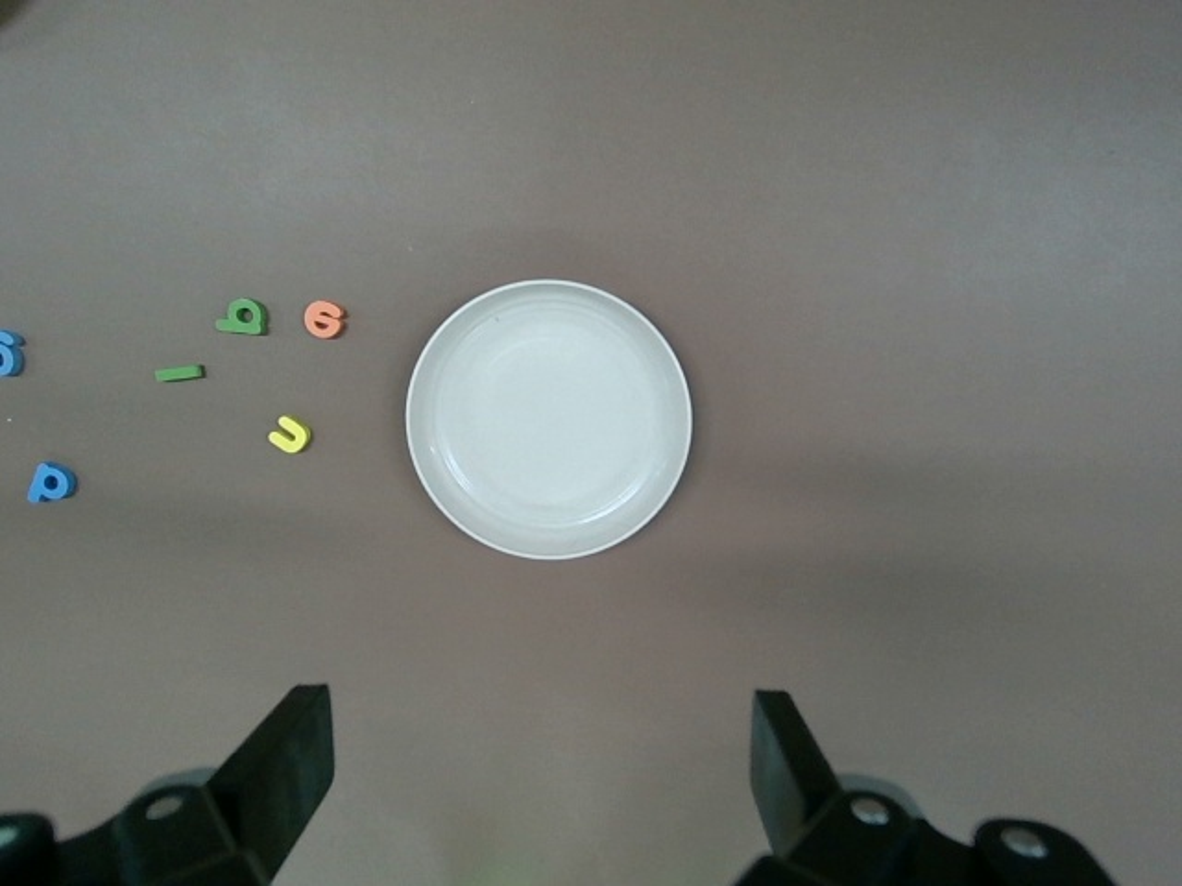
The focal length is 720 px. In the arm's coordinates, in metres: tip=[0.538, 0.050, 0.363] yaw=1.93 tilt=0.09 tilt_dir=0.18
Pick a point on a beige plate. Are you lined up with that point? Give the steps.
Beige plate: pixel (549, 419)
Spot straight below the gripper: (583, 427)
Gap right in the picture ~ -0.024 m
Gap up in the picture ~ 0.006 m
Picture right, in the arm's axes = (cos(yaw), sin(yaw)) = (cos(1.93), sin(1.93)) = (-0.352, 0.936)
Picture up, in the arm's axes = (-sin(yaw), cos(yaw)) = (-0.936, -0.352)
Move = gap right * picture right + gap up * picture up = -0.024 * (-0.352, 0.936) + 0.006 * (-0.936, -0.352) = (0.003, -0.025) m
Goal = tip + move = (0.538, 0.050) + (0.003, -0.025) = (0.541, 0.025) m
Distance to move = sqrt(0.003**2 + (-0.025)**2) = 0.025 m
Lined up (within 0.02 m)? 0.025 >= 0.02, so no
